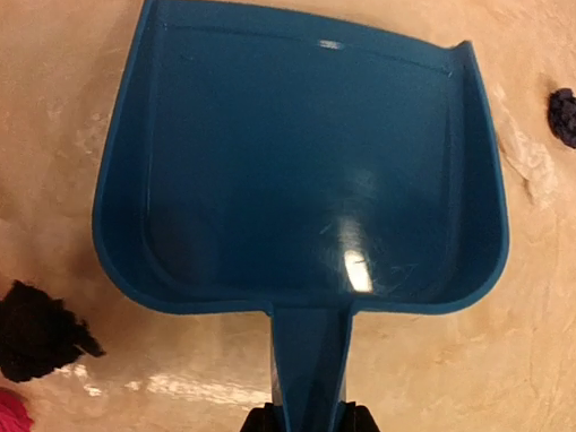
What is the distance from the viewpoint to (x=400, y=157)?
0.133 meters

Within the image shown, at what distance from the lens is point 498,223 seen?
105mm

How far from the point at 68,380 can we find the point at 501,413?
248mm

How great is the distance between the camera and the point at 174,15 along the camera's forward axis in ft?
0.411

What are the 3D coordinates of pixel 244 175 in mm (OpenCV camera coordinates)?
(-14, -13, 128)

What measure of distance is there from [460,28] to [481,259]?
0.457 feet

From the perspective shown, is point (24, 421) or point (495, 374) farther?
point (495, 374)

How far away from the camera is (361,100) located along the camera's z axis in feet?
0.446

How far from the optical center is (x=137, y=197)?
4.56 inches

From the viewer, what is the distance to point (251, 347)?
0.485 ft

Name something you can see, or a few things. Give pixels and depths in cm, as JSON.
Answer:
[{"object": "navy scrap", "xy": [569, 118], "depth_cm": 20.2}, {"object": "paper scraps", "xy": [24, 328], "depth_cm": 10.0}, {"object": "blue dustpan", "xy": [301, 169], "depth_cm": 13.0}]

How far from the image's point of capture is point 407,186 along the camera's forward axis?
0.430 feet

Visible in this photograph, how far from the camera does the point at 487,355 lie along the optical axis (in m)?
0.201

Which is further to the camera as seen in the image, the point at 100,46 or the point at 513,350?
the point at 513,350

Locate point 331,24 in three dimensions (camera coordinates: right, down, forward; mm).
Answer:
(15, -71, 136)

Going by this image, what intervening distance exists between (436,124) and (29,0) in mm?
157

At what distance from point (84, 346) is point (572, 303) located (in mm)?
304
